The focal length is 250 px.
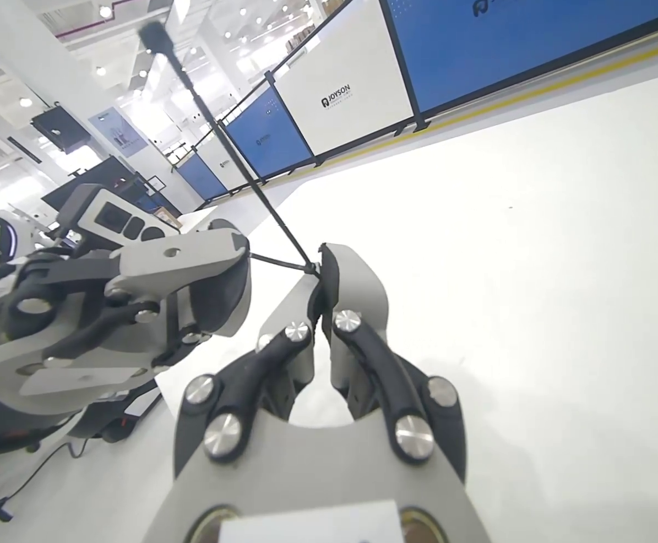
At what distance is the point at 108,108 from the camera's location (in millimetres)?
2979

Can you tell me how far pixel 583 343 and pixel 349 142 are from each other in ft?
8.775

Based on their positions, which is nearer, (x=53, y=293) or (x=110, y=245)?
(x=53, y=293)

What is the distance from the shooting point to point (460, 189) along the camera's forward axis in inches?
12.55

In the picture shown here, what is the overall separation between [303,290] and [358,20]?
2.420 meters

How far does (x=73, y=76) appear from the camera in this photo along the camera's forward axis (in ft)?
8.820

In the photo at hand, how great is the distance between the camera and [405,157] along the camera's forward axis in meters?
0.465

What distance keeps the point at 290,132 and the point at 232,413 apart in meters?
3.135

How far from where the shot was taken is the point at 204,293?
119mm

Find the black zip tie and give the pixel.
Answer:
(213, 120)

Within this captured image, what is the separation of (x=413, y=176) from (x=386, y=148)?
2.090m

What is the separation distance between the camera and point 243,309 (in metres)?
0.116

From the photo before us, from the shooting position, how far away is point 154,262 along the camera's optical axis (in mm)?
104

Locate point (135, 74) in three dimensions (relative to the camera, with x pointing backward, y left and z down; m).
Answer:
(-3.838, 3.017, -3.102)

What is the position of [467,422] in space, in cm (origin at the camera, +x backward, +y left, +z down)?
(-15.5, -8.8, 9.5)

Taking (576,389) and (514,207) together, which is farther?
(514,207)

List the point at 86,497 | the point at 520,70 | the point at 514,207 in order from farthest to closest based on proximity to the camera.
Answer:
1. the point at 520,70
2. the point at 86,497
3. the point at 514,207

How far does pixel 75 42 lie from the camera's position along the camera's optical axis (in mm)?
3193
